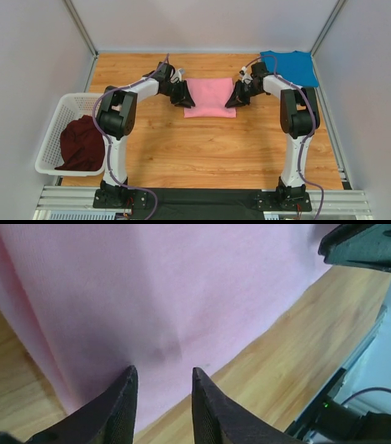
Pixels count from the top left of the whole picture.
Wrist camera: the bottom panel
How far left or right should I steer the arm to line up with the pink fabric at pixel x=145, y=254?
Just about 7 millimetres to the left.

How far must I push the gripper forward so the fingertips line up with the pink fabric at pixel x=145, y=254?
25 millimetres from the fingertips.

